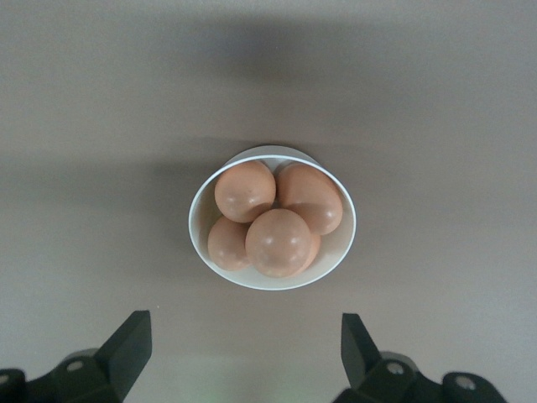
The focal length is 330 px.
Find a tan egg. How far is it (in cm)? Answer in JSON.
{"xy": [245, 191], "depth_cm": 21.2}
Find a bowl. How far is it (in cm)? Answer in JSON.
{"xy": [336, 243], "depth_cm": 25.1}
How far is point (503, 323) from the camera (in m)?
0.362
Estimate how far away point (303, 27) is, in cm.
20.5
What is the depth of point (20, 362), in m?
0.395
